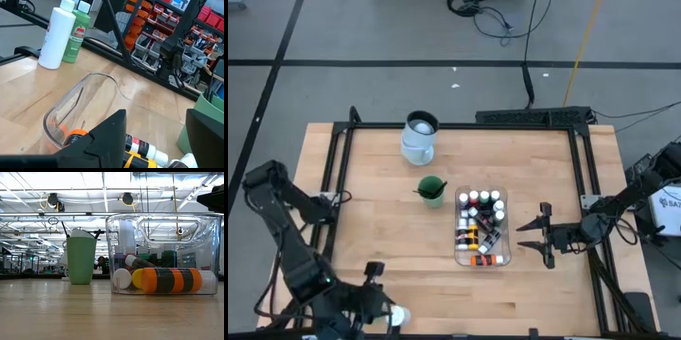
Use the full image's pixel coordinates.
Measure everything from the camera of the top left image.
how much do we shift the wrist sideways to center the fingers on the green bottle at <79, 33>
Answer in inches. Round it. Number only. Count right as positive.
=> -6
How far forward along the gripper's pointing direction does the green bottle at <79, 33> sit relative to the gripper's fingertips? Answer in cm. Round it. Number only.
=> 41
